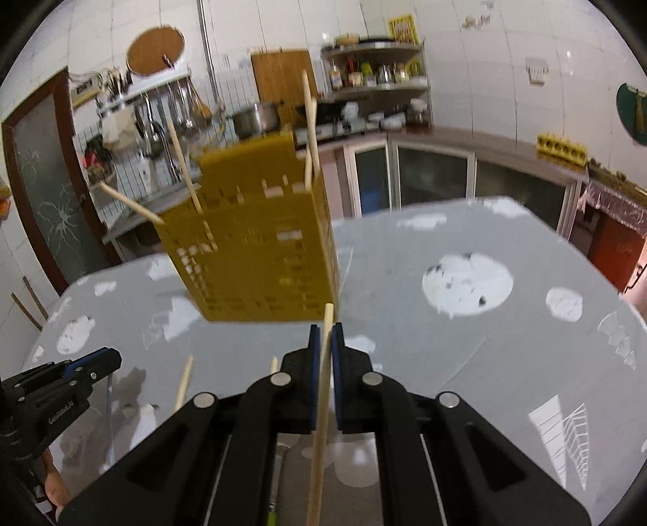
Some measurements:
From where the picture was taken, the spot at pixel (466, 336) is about 189 millimetres away.
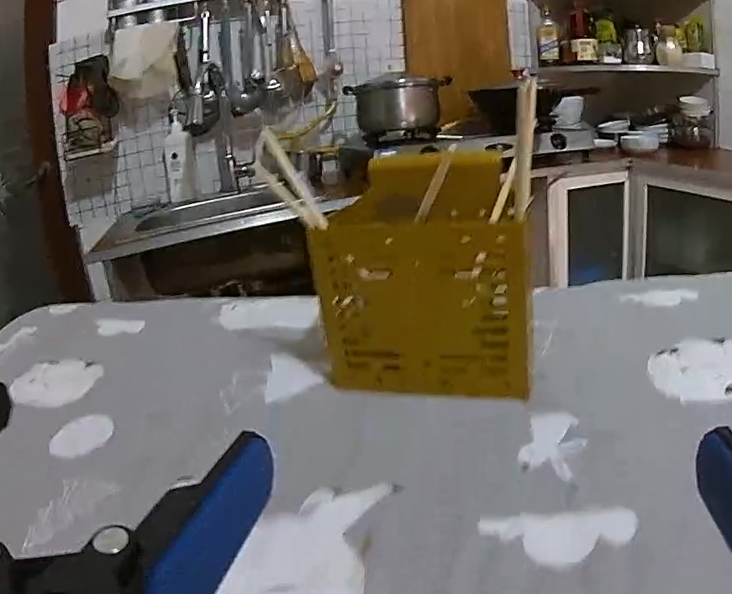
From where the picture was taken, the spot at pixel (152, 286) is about 1237 millimetres away.
